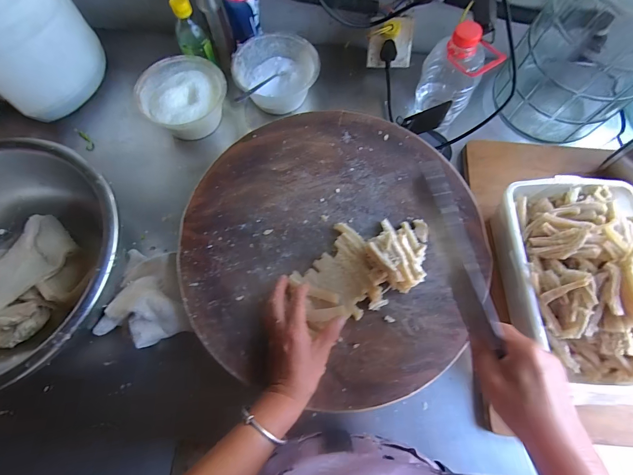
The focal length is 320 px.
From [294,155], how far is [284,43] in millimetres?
279

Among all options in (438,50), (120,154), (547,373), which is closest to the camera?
(547,373)

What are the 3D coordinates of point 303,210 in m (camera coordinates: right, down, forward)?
(-0.021, -0.042, 0.512)

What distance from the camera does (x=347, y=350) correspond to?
43.8cm

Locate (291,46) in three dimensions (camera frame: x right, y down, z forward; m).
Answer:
(-0.051, -0.388, 0.654)

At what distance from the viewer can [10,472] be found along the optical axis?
44.13 inches

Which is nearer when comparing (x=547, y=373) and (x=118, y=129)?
(x=547, y=373)

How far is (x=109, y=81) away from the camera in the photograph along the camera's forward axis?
2.320 ft

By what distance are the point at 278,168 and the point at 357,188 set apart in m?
0.136

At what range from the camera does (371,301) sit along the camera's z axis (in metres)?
0.457

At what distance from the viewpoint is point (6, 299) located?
50.5cm

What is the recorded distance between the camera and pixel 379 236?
0.481 meters

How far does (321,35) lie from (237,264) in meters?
0.562

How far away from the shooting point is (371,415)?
486 millimetres

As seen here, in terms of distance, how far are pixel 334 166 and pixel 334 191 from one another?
0.047 meters

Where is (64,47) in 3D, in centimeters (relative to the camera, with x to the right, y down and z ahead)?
(-45.7, -34.4, 58.4)

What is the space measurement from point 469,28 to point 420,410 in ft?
1.907

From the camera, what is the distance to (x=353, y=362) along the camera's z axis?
0.433 metres

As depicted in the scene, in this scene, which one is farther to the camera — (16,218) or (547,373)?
(16,218)

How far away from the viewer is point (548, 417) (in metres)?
0.261

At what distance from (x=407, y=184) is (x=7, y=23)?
67.5 cm

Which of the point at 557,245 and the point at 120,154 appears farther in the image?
the point at 120,154

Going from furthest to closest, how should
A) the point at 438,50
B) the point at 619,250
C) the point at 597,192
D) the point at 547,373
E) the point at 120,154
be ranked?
the point at 120,154 > the point at 438,50 > the point at 597,192 > the point at 619,250 > the point at 547,373
